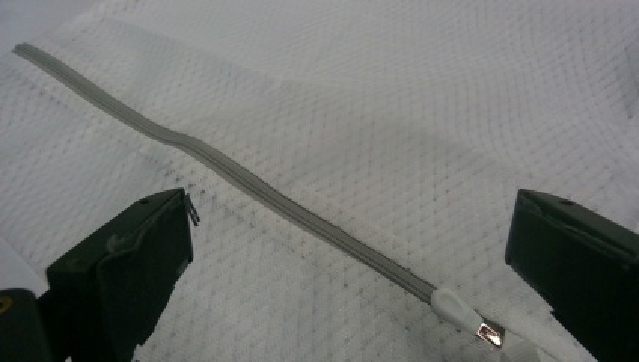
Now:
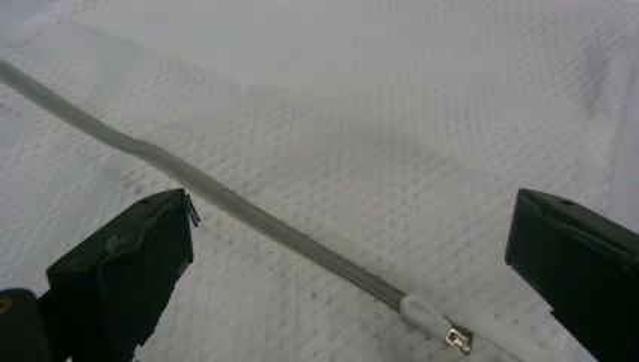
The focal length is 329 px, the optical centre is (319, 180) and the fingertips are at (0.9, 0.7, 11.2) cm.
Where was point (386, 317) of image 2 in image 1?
[417, 309]
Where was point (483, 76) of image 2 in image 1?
[516, 75]
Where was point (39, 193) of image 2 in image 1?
[86, 180]
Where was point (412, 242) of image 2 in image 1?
[442, 236]
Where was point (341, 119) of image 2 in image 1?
[373, 116]
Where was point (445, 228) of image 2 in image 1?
[476, 224]
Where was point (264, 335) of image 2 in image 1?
[296, 321]
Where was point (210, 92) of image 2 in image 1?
[244, 88]
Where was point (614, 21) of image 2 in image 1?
out of view
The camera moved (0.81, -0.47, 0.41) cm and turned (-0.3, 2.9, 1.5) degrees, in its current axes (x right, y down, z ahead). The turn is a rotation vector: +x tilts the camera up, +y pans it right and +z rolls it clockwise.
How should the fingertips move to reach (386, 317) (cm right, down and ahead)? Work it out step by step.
Same point in image 1: (417, 309)
Lens distortion: small
Without the rotation = (417, 309) rotated by (0.3, -2.9, -1.5) degrees = (402, 303)
Shift in x = 402 - 386 = 16 px
Pixels from centre = 402 - 319 = 83 px
Depth = (focal length × move right - pixels from centre × move ahead) / shift = (329 × 0.81 - 83 × 0.41) / 16 = (266.49 - 34.03) / 16 = 232.46 / 16 = 14.5 cm
Right of the camera = (x - centre x) × depth / focal length = (386 - 319) × 14.5 / 329 = 3.0 cm
Down from the camera = (y - centre y) × depth / focal length = (317 - 180) × 14.5 / 329 = 6.0 cm
Offset = (right, down, depth) - fingertips = (3.0, 6.0, 14.5) - (0.9, 0.7, 11.2) = (2.1, 5.3, 3.3) cm
Between the fingers? no
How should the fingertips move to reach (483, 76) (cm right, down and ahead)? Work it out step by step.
Same point in image 1: (516, 75)
Lens distortion: small
Without the rotation = (516, 75) rotated by (0.3, -2.9, -1.5) degrees = (492, 71)
Shift in x = 492 - 483 = 9 px, too small to triangulate
Depth by eye ≈ 22.0 cm
Right of the camera ≈ 11.1 cm
Down from the camera ≈ -7.1 cm
Offset = (right, down, depth) - fingertips = (11.1, -7.1, 22.0) - (0.9, 0.7, 11.2) = (10.2, -7.8, 10.8) cm
Between the fingers? no
